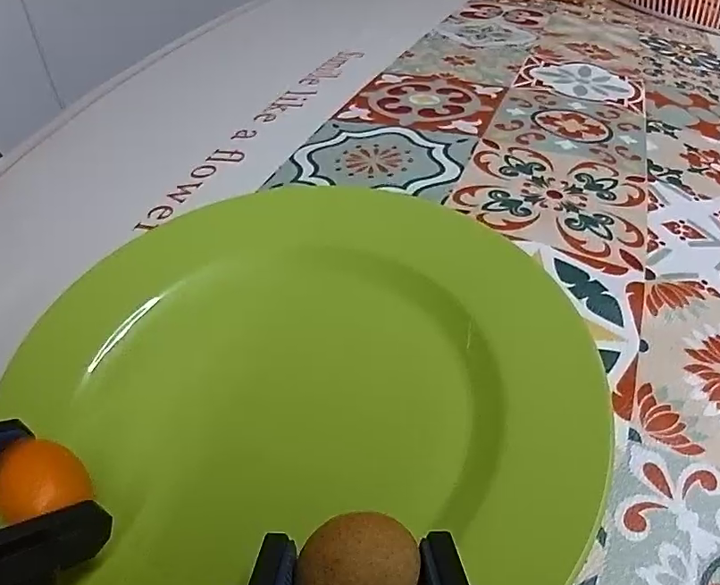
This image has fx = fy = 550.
the brown fruit at 360,572 distance from viewpoint: 0.093 meters
point 119,20 or point 379,309 in front: point 379,309
point 111,4 z-depth: 0.973 meters
point 523,373 depth estimate: 0.171 meters
